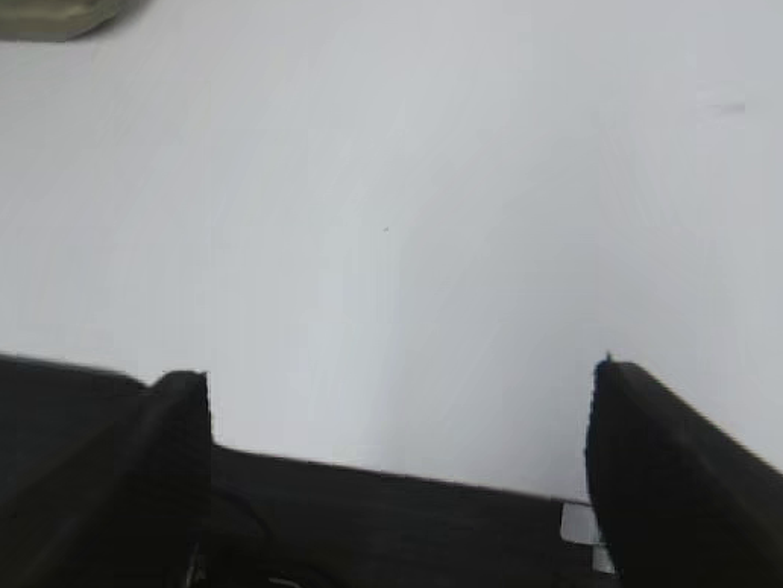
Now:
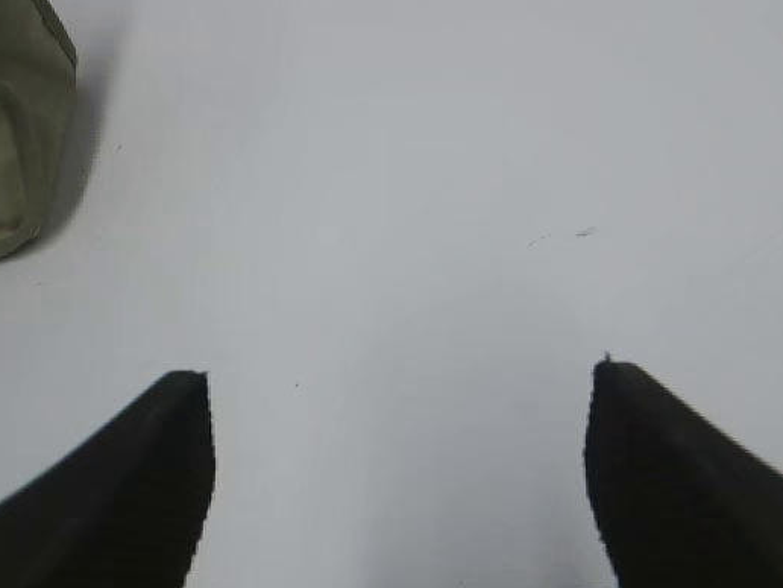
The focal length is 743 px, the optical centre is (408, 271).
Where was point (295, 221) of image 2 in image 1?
[400, 41]
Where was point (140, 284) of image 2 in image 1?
[222, 91]
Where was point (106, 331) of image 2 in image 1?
[183, 140]
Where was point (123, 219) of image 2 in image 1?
[209, 10]
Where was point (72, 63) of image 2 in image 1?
out of view
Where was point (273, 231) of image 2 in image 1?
[374, 51]
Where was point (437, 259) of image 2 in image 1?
[557, 114]
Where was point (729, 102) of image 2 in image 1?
out of view
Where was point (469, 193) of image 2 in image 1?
[609, 37]
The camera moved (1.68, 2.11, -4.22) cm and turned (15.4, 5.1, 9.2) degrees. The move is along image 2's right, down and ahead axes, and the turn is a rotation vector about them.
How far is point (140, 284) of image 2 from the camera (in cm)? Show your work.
Match in image 1: (222, 91)
Lens distortion: small
Corrected for the turn = (222, 91) rotated by (-15.4, -5.1, -9.2) degrees = (144, 329)
Shift in y = 329 − 284 = 45 px
Pixels from centre = 329 − 271 = 58 px
Depth = (focal length × move down − pixels from centre × move ahead) ÷ shift = (743 × 2.11 − 58 × (-4.22)) ÷ 45 = (1567.73 − (-244.76)) ÷ 45 = 1812.49 ÷ 45 = 40.3 cm
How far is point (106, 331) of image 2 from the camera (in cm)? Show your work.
Match in image 1: (183, 140)
Lens distortion: small
Corrected for the turn = (183, 140) rotated by (-15.4, -5.1, -9.2) degrees = (107, 384)
Shift in y = 384 − 331 = 53 px
Pixels from centre = 384 − 271 = 113 px
Depth = (focal length × move down − pixels from centre × move ahead) ÷ shift = (743 × 2.11 − 113 × (-4.22)) ÷ 53 = (1567.73 − (-476.86)) ÷ 53 = 2044.59 ÷ 53 = 38.6 cm
